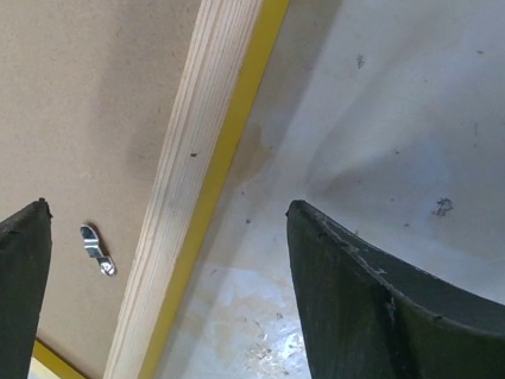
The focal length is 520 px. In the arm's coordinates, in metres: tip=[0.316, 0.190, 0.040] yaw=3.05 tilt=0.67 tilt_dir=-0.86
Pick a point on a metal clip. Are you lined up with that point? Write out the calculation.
Metal clip: at (93, 244)
Where the gripper would land if lowered straight down: (197, 186)
Offset right in the image: about -0.047 m
Offset up in the image: about -0.041 m
Image right, in the arm's axes = (cos(yaw), sin(yaw)) = (cos(3.05), sin(3.05)) = (-0.996, 0.091)
Image up, in the arm's axes = (-sin(yaw), cos(yaw)) = (-0.091, -0.996)
Move = offset right * image right + offset up * image up = -0.047 * (-0.996, 0.091) + (-0.041) * (-0.091, -0.996) = (0.051, 0.037) m
Target = tip + move = (0.316, 0.190) + (0.051, 0.037) = (0.367, 0.227) m
Distance to move = sqrt(0.051^2 + 0.037^2) = 0.063 m
Lined up (within 0.02 m)? 0.063 >= 0.02, so no
